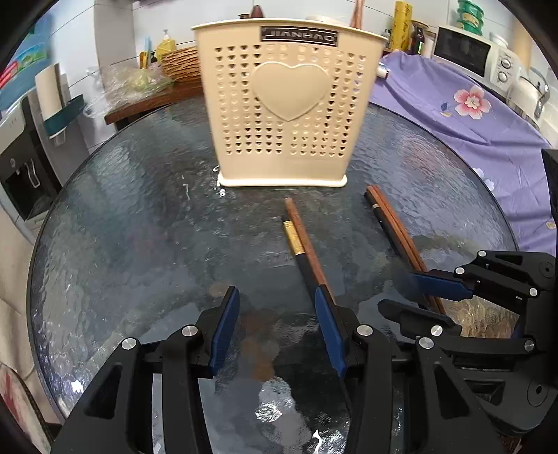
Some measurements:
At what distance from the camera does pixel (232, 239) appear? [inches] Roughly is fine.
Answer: 7 in
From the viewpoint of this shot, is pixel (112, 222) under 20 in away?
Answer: Yes
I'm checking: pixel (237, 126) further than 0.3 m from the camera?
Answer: No
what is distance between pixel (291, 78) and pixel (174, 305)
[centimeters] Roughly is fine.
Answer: 18 cm
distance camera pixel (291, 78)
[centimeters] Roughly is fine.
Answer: 12 cm
